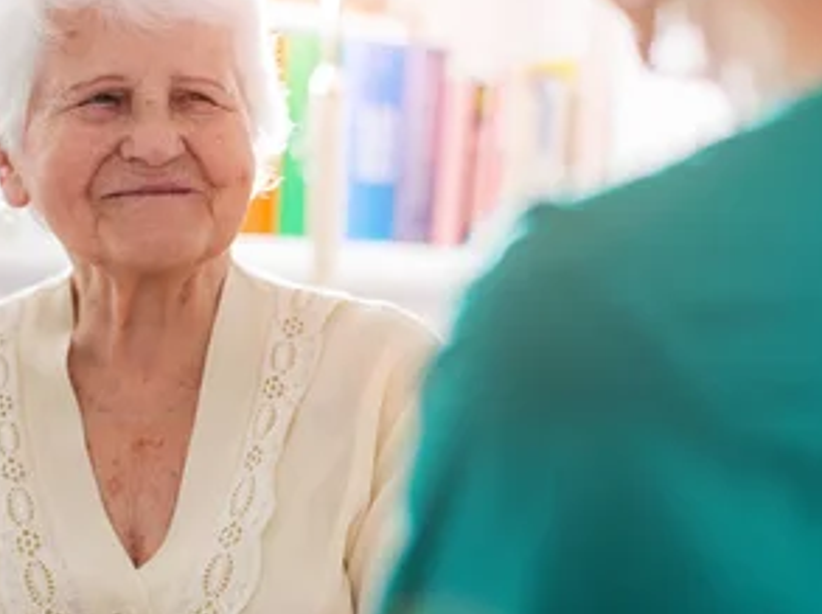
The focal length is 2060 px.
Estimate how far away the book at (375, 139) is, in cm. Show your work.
Opposite edges: (375, 40), (375, 240)
Physical size: about 25.6 cm
Size in pixels = 240 - 40 = 200 px
Distance = focal length * physical size / size in pixels = 2060 * 25.6 / 200 = 263.7 cm
